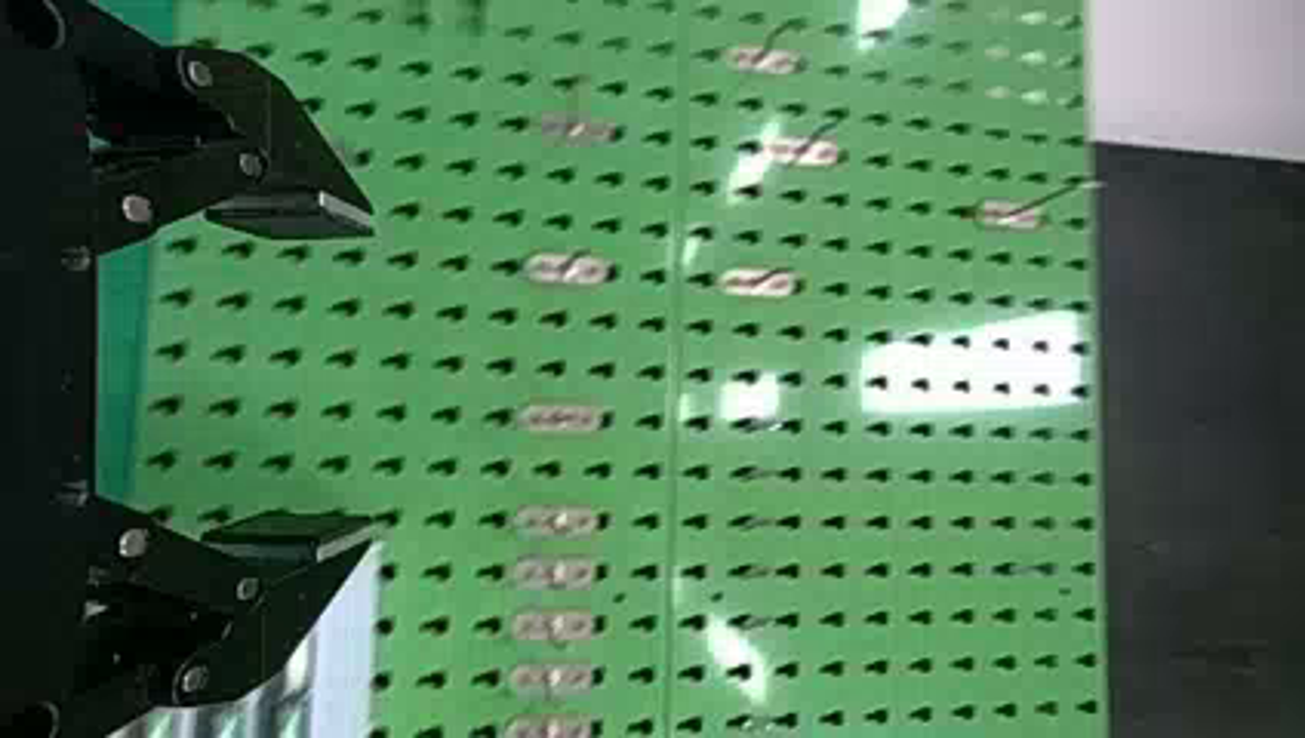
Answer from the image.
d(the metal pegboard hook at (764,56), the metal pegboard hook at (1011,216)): 13 inches.
